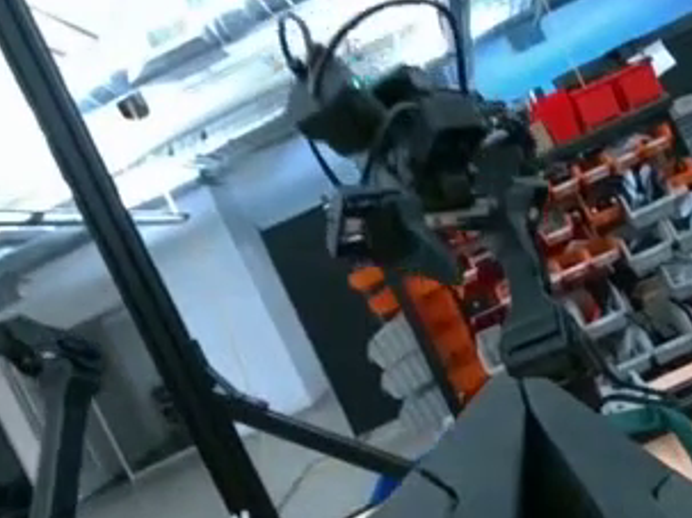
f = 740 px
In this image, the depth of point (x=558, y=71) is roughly 4.83 meters.
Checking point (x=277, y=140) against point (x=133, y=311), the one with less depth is point (x=133, y=311).
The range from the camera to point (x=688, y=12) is 4.67 meters.
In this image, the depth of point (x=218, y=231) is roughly 5.38 meters.
